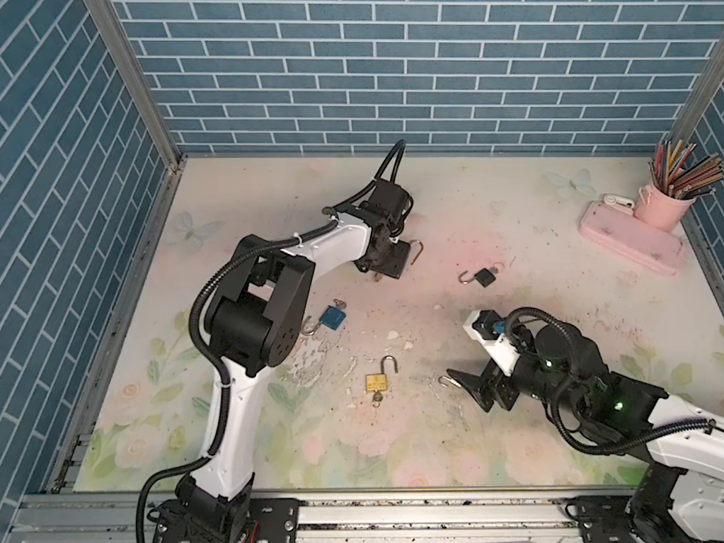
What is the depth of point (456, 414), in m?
0.857
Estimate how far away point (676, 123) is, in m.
1.208
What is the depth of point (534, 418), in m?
0.855
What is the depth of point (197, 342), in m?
0.535
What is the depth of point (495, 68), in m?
1.089
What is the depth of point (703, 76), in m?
1.106
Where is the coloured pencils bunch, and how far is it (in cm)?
(675, 168), 106.0 cm
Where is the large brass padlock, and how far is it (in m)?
(374, 382), 0.886 m
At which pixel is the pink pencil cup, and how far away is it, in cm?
(667, 214), 105.8 cm
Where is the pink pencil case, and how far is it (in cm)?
(621, 231), 107.6 cm
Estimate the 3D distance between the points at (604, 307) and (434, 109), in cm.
54.4
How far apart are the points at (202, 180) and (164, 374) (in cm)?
46.3
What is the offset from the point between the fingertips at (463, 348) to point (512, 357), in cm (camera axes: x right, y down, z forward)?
5.6, -1.4, -9.3
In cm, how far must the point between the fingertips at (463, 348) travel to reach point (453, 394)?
12.4
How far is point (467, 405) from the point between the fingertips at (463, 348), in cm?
13.1
